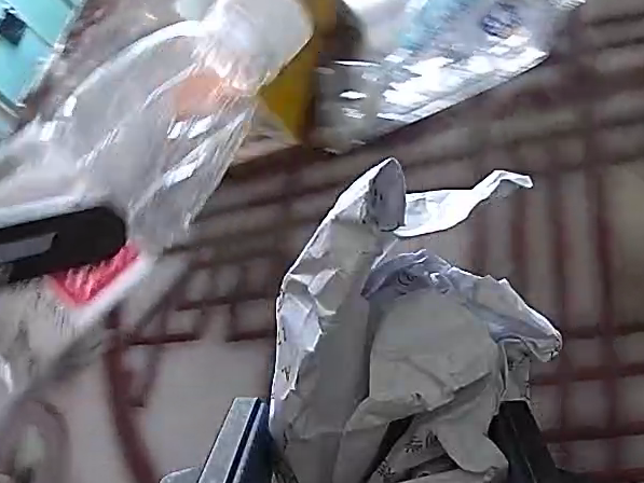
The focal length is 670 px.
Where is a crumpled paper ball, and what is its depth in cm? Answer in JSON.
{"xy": [403, 370], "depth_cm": 10.3}
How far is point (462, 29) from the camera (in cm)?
25.4
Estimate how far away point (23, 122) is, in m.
0.515
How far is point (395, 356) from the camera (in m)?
0.105
